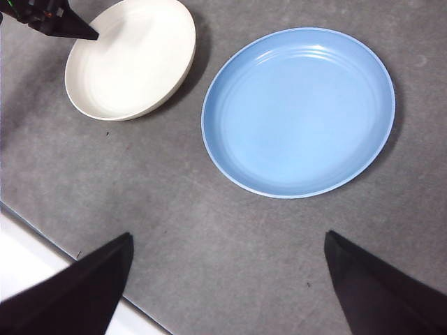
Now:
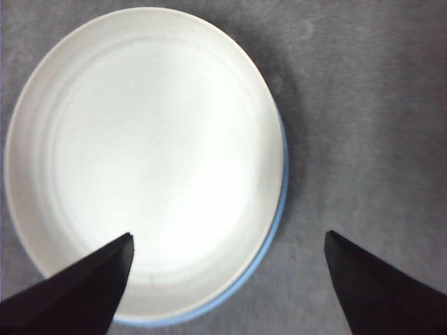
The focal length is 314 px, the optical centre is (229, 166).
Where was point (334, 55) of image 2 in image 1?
[436, 81]
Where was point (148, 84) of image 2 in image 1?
[300, 63]
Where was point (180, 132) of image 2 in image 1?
[313, 98]
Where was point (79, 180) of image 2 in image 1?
[233, 108]
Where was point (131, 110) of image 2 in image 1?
[283, 76]
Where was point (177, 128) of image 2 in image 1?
[312, 95]
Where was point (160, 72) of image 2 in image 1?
[311, 58]
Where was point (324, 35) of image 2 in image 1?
[432, 67]
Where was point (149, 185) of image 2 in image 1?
[280, 125]
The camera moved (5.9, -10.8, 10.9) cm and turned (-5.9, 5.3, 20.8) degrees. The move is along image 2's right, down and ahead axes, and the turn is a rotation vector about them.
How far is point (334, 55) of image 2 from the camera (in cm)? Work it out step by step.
In image 1: (436, 81)
Lens distortion: small
With the camera's turn undone = (436, 81) rotated by (5.9, -5.3, -20.8) degrees = (357, -12)
Disparity in y = -12 - 55 = -67 px
Pixels from centre = -12 - 166 = -178 px
Depth = (focal length * move down - pixels from centre * move ahead) / disparity = (314 * (-10.8) - (-178) * 10.9) / (-67) = (-3391.2 - (-1940.2)) / (-67) = -1451 / (-67) = 21.7 cm
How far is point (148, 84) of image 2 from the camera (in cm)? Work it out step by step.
In image 1: (300, 63)
Lens distortion: small
With the camera's turn undone = (300, 63) rotated by (5.9, -5.3, -20.8) degrees = (225, 14)
Disparity in x = 225 - 148 = 77 px
Pixels from centre = 225 - 229 = -4 px
Depth = (focal length * move right - pixels from centre * move ahead) / disparity = (314 * 5.9 - (-4) * 10.9) / 77 = (1852.6 - (-43.6)) / 77 = 1896.2 / 77 = 24.6 cm
